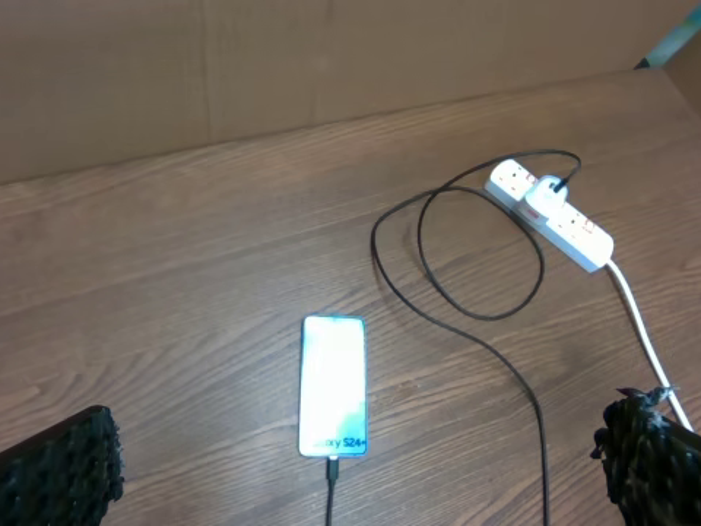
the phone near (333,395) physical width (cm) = 7
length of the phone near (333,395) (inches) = 6
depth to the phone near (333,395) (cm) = 54
